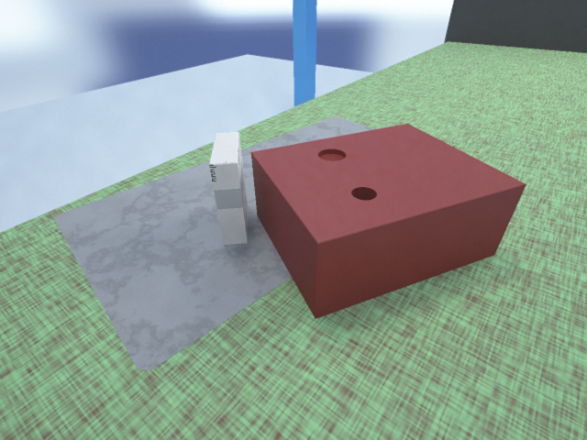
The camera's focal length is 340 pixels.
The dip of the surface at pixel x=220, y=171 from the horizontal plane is 90 degrees.
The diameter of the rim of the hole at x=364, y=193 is 0.019 metres.
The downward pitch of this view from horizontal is 36 degrees.
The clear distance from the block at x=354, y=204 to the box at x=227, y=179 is 0.010 metres.
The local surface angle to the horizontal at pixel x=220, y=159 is 1 degree.
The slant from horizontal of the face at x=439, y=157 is 0 degrees.
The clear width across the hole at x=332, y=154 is 0.026 metres.
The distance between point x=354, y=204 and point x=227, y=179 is 0.108 metres.
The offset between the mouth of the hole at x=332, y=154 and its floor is 0.005 metres.
